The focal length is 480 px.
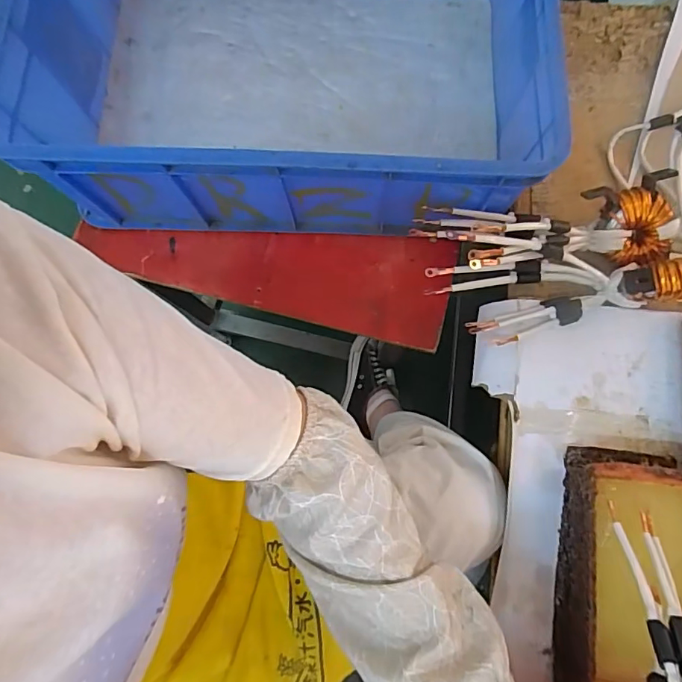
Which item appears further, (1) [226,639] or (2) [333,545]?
(1) [226,639]

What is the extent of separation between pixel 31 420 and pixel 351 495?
8.01 inches

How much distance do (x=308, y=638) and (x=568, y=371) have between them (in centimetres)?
37.6

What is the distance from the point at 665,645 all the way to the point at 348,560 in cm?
26.0

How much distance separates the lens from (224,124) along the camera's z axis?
0.693 meters

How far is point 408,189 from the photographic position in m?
0.527

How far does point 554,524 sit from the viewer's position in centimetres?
51.3

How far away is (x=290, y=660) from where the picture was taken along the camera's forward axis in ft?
1.512

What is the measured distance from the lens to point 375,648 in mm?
364

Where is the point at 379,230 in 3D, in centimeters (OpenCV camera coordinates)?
(5.6, -15.7, 64.4)

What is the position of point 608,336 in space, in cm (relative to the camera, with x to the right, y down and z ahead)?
(31.6, -0.9, 54.3)

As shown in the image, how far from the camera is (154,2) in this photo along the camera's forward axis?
0.709 meters

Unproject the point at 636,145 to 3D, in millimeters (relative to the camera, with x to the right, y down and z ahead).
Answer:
(406, -269, 605)

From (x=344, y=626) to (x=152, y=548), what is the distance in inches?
7.45

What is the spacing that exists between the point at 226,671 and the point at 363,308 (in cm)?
40.1

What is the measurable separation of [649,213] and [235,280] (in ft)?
1.725

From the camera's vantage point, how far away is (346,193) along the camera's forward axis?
0.561 m

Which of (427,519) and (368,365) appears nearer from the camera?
(427,519)

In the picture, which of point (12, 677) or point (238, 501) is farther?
point (238, 501)

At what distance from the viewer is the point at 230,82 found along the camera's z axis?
26.39 inches

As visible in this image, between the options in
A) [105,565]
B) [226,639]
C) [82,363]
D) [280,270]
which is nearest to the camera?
[82,363]

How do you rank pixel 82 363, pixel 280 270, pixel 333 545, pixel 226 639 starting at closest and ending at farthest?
pixel 82 363 → pixel 333 545 → pixel 226 639 → pixel 280 270

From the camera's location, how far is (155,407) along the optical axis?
0.835 ft
